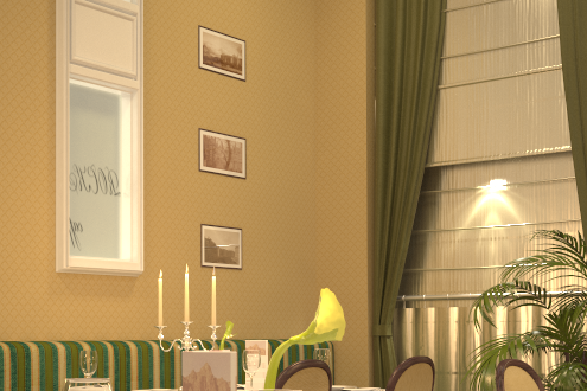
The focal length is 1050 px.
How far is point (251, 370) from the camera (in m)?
4.857
